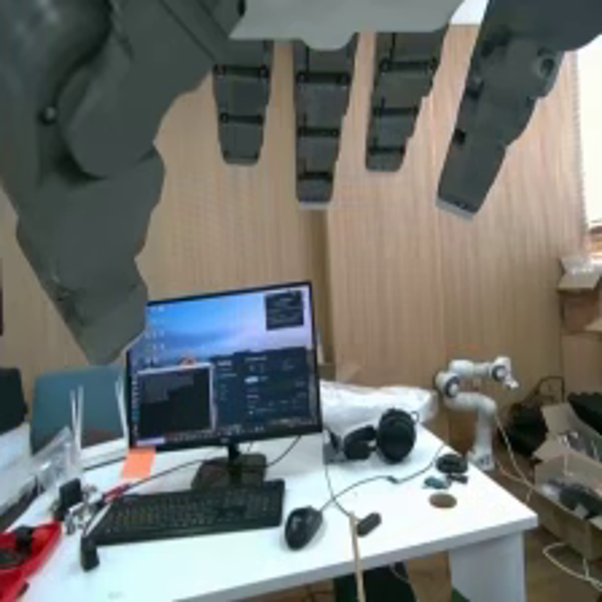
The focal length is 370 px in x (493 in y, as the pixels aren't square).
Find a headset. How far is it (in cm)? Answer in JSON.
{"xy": [393, 436], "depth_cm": 100.8}
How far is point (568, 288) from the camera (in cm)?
285.9
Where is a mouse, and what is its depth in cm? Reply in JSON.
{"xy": [302, 522], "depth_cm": 74.8}
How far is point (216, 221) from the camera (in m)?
2.755
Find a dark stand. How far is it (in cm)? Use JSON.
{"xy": [237, 468], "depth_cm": 103.9}
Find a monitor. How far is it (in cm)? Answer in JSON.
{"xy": [224, 369], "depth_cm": 103.6}
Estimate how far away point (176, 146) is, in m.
2.730
